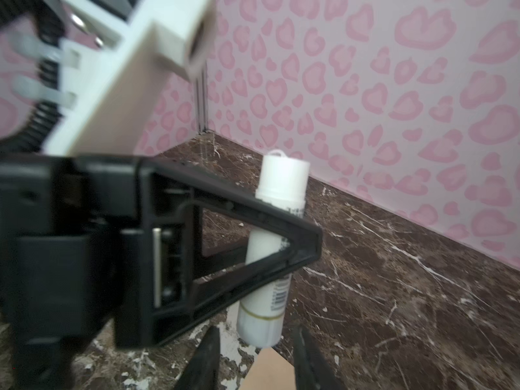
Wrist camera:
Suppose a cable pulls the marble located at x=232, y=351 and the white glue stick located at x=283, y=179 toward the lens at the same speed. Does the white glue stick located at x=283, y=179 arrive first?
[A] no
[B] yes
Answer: [B]
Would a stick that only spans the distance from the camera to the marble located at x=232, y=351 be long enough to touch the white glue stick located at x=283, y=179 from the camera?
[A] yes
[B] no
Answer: [A]
